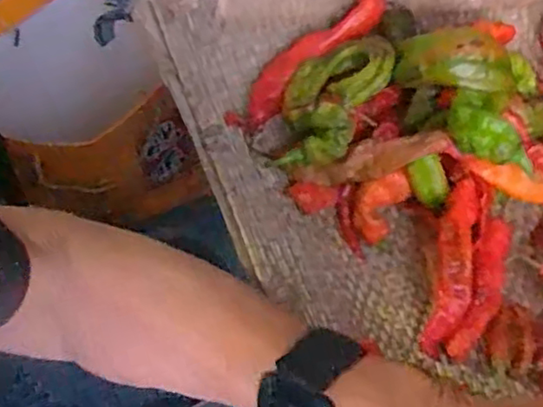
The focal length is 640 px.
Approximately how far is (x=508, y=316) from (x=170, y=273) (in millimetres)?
261

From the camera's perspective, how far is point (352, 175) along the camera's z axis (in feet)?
1.522

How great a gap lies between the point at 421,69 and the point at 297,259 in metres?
0.150

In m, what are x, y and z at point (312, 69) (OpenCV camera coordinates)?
(0.031, -0.101, 0.490)

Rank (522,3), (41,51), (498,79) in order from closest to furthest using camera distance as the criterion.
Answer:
(498,79) → (522,3) → (41,51)

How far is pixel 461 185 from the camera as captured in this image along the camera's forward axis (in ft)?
1.499

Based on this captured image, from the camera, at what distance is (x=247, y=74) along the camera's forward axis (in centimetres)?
51.5

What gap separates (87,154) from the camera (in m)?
0.717

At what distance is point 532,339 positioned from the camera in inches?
17.37

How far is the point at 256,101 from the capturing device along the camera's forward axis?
497 millimetres

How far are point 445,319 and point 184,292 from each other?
20.6cm

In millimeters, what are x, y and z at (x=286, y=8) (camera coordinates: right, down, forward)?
(12, -155, 514)

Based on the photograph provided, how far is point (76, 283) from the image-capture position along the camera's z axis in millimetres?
302

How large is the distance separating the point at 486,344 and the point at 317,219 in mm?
145

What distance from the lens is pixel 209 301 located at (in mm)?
302

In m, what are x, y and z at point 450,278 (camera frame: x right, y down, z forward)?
(0.119, 0.050, 0.430)

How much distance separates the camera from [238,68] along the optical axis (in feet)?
1.695

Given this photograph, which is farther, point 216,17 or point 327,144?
point 216,17

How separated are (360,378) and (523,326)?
0.220m

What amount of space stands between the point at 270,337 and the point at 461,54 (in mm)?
230

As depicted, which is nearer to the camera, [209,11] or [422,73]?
[422,73]

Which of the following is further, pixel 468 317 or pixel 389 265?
pixel 389 265

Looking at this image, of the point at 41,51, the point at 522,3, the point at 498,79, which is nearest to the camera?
the point at 498,79
